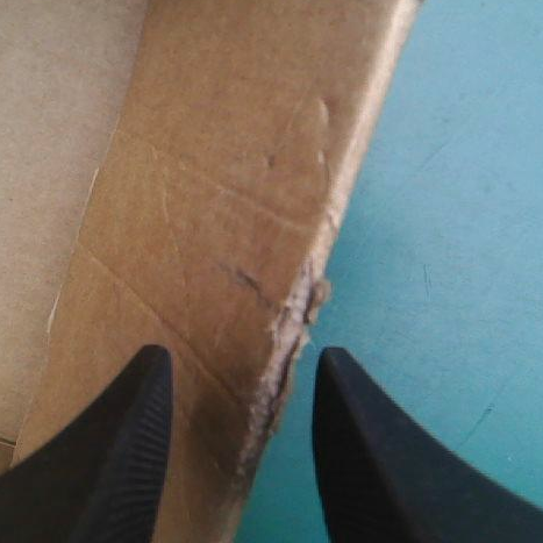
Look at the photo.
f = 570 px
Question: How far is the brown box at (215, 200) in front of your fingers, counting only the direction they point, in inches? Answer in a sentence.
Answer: Only counting the approach direction, the brown box at (215, 200) is forward of the fingertip plane by 0.9 in.

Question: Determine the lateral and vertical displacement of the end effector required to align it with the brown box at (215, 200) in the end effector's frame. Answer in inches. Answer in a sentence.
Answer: It's 0.2 in to the left and 1.4 in up in the gripper's frame.

